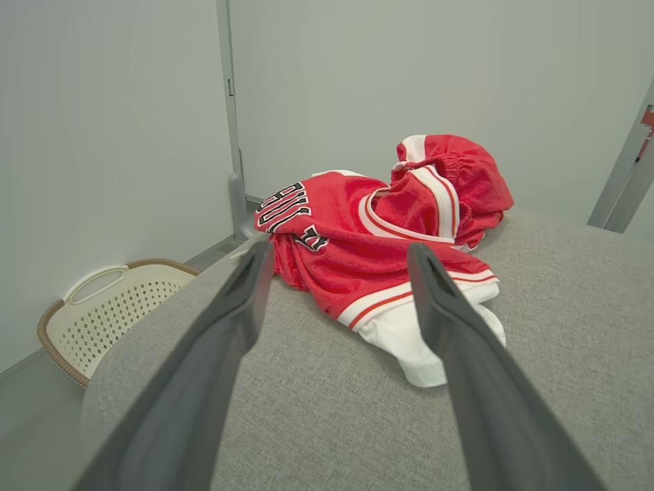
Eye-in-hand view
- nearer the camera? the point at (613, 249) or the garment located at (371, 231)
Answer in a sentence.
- Depth-wise, of the point at (613, 249) and the garment located at (371, 231), the nearer is the garment located at (371, 231).
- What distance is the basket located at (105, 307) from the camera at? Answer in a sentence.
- From the viewpoint of this photo, the basket located at (105, 307) is 0.635 m away.
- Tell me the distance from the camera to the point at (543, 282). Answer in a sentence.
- The camera sees the point at (543, 282) at a depth of 0.314 m.
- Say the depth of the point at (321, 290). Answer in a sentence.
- From where the picture was taken, the point at (321, 290) is about 0.270 m away.
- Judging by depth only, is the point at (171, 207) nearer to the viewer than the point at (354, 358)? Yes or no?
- no
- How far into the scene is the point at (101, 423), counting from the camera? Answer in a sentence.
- The distance between the camera and the point at (101, 423) comes out to 0.237 m.
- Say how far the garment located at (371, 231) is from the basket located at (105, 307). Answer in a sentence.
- The garment located at (371, 231) and the basket located at (105, 307) sit about 0.586 m from each other.
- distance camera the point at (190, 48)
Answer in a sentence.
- The point at (190, 48) appears at a camera distance of 0.620 m.
